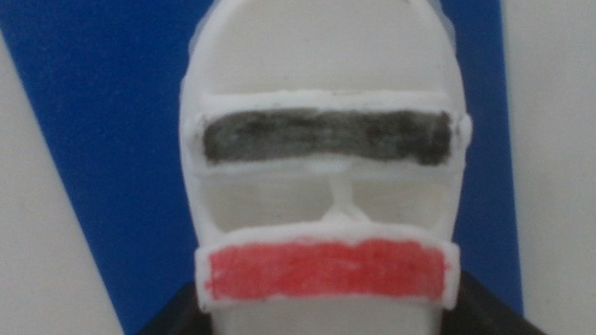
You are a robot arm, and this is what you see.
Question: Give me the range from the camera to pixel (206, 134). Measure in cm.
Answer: 9.0 cm.

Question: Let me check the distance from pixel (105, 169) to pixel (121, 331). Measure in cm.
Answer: 4.5 cm.

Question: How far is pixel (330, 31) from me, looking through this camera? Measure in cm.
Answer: 9.1 cm.

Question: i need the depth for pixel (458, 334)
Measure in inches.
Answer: 4.2 in.

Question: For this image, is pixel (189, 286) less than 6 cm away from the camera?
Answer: No.

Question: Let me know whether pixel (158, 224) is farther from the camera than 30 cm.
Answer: No.

